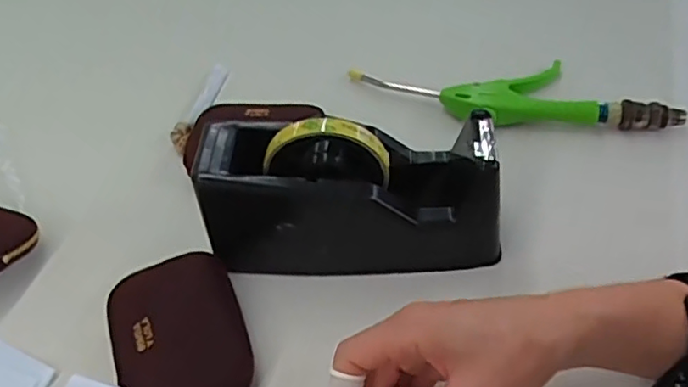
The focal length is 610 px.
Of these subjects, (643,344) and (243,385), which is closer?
(643,344)

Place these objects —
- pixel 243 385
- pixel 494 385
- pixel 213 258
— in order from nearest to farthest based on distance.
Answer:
pixel 494 385 < pixel 243 385 < pixel 213 258

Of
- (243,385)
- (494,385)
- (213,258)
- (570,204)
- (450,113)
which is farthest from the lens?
(450,113)

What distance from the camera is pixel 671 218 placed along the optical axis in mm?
446

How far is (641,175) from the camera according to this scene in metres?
0.468

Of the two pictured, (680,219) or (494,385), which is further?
(680,219)

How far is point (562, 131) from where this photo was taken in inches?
19.55

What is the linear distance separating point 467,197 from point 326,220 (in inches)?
3.59

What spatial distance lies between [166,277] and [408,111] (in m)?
0.252

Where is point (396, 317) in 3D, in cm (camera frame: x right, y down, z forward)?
(2.7, 6.4, 31.1)

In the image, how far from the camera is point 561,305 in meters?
0.307

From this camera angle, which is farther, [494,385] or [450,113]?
[450,113]

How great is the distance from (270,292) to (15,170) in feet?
0.834

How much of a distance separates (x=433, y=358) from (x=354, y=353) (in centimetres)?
4.0

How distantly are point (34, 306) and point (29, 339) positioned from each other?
0.083 feet

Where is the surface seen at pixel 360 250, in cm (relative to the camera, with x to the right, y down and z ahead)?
(1.1, 3.9, 41.3)

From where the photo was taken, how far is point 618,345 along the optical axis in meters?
0.307

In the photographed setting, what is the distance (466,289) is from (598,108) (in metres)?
0.188

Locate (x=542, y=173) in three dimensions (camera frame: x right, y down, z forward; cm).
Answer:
(15.9, -1.6, 48.2)

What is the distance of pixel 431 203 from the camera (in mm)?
398

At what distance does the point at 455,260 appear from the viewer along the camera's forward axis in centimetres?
41.7

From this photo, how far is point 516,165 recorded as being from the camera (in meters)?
0.483

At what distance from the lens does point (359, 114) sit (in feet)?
1.884
